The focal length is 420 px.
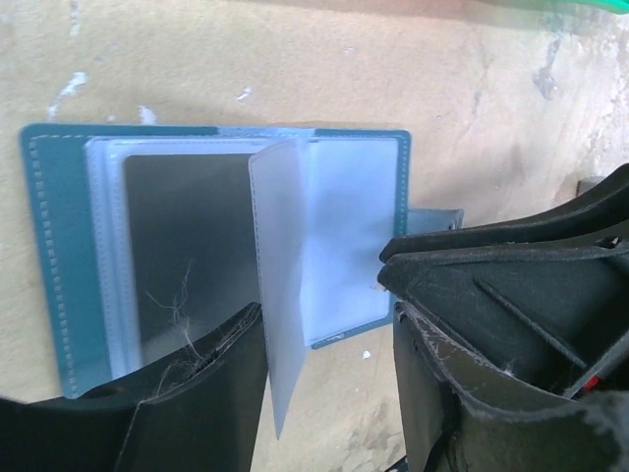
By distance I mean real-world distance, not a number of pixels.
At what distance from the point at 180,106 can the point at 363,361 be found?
163 millimetres

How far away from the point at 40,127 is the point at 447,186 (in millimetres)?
198

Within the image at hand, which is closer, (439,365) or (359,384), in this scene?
(439,365)

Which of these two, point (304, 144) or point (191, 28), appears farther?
point (304, 144)

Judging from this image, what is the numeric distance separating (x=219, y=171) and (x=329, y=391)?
13.3cm

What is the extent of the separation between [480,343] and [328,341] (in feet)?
0.27

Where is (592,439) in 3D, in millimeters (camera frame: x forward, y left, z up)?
(32, -23, -17)

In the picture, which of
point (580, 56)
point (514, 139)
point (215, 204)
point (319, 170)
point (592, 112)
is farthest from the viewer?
point (592, 112)

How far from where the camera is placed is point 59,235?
0.456 feet

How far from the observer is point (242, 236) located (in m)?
0.18

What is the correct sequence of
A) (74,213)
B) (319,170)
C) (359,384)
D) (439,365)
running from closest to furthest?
1. (439,365)
2. (74,213)
3. (319,170)
4. (359,384)

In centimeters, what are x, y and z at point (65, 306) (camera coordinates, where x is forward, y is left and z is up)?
(14.4, 8.1, -2.3)

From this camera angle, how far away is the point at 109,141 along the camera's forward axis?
0.463ft

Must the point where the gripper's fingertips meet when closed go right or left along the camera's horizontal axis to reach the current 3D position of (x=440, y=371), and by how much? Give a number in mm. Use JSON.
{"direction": "right", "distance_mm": 19}

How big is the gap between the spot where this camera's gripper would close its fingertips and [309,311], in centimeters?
5.5

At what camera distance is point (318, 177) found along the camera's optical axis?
19.0cm

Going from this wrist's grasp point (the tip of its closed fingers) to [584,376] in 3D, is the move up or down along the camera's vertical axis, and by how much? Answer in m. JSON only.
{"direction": "down", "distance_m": 0.022}

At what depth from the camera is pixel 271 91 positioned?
0.557ft

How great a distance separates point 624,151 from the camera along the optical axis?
407mm

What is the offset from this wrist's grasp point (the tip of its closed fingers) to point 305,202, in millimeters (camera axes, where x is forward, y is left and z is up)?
(40, 10, 41)

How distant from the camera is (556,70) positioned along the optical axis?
29.4cm

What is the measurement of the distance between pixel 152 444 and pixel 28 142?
10.7cm

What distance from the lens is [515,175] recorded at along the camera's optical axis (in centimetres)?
29.0

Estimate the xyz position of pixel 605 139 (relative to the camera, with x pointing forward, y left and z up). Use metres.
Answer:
(0.373, -0.275, 0.092)

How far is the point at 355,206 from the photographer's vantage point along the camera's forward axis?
0.672ft

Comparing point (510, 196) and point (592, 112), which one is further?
point (592, 112)

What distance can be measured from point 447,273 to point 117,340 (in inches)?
4.81
